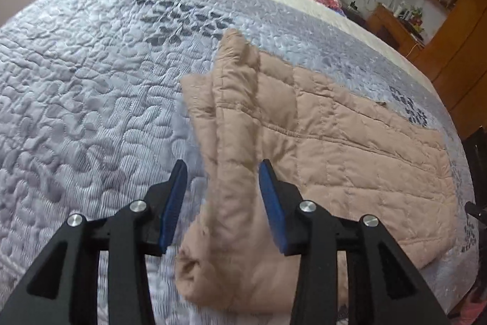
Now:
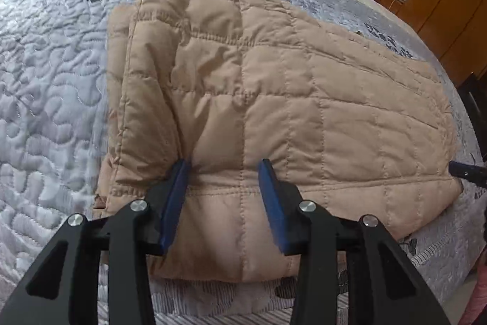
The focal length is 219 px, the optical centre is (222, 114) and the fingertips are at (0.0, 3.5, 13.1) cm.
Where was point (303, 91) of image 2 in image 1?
[338, 182]
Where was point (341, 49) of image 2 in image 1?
[368, 135]
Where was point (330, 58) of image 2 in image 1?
[359, 147]
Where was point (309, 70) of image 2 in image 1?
[343, 164]
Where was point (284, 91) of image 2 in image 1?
[326, 181]
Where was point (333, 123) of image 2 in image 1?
[355, 205]
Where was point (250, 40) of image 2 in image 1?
[303, 133]
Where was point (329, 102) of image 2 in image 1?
[354, 189]
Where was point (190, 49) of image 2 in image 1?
[267, 143]
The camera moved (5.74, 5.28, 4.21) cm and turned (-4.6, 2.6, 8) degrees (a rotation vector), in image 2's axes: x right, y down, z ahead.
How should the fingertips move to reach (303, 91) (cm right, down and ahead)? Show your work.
Match in image 1: (338, 182)
Lens distortion: too large to triangulate
Estimated depth ~ 14.3 cm
Right of the camera ~ 5.5 cm
Down from the camera ~ -1.6 cm
From the fingertips = (right, down, depth) - fingertips = (5.5, -1.6, 14.3) - (0.0, 3.5, 13.1) = (5.5, -5.1, 1.2) cm
If I closed now, would that point be between the fingertips? no
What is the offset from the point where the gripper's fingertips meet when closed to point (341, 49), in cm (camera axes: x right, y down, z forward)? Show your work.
Match in image 1: (368, 135)
Lens distortion: too large to triangulate
Estimated depth ~ 18.6 cm
Right of the camera ~ 11.6 cm
Down from the camera ~ -6.4 cm
From the fingertips = (right, down, depth) - fingertips = (11.6, -6.4, 18.6) - (0.0, 3.5, 13.1) = (11.6, -9.9, 5.5) cm
If I closed now, would that point be between the fingertips? no
